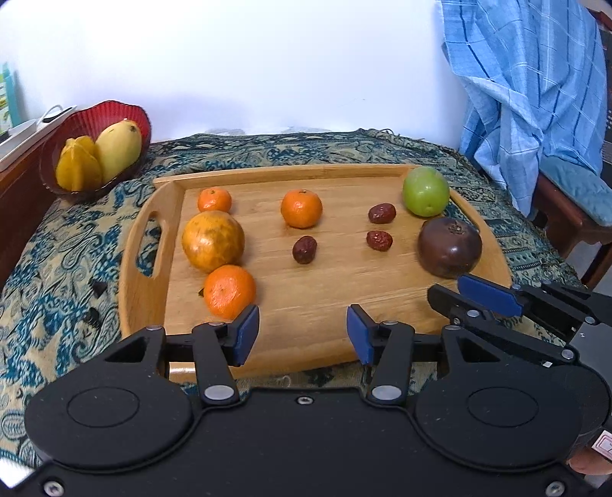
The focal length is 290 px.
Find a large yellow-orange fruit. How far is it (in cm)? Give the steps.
Pixel: (213, 237)
Edge pixels: (183, 250), (242, 229)
Span in pixels = √((242 − 183)² + (250 − 229)²) = 63 px
True span ≈ 5.1 cm
Distance = focal length × true span / span in pixels = 290 × 5.1 / 63 = 23.5 cm
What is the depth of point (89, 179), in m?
0.319
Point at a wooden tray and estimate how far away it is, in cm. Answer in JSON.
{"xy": [302, 302], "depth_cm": 22.7}
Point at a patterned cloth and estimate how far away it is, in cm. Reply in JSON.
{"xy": [511, 62], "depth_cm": 41.6}
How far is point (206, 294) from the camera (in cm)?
19.7
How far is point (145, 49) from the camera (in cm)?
43.0
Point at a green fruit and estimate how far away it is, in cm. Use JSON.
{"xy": [425, 192], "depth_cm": 29.3}
